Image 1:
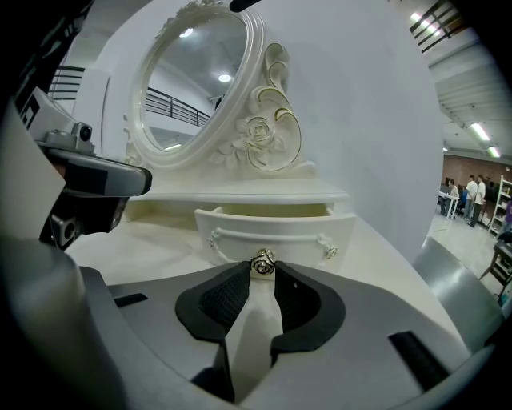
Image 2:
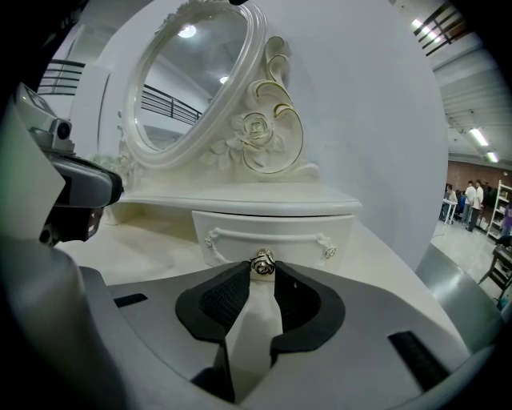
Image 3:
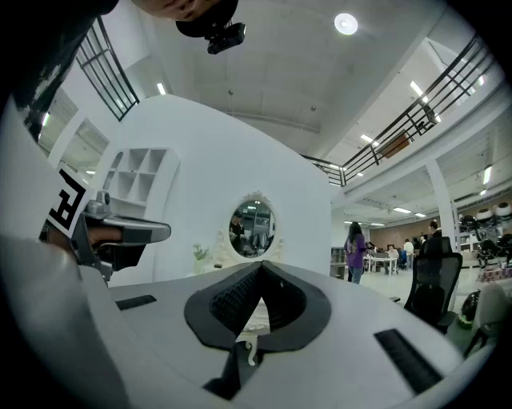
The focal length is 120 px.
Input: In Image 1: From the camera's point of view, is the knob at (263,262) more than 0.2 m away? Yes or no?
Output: No
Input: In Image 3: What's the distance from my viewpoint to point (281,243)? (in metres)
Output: 1.100
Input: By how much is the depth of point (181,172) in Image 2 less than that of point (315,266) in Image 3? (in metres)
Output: 0.849
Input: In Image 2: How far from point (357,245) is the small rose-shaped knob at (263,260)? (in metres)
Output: 0.171
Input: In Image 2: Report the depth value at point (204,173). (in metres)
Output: 0.246
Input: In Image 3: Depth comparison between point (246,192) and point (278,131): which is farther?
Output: point (278,131)
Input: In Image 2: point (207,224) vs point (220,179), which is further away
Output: point (220,179)
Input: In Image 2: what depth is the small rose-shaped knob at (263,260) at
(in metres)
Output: 0.102
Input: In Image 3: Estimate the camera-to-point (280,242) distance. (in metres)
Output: 1.098
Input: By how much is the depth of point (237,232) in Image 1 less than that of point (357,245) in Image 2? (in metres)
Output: 0.052
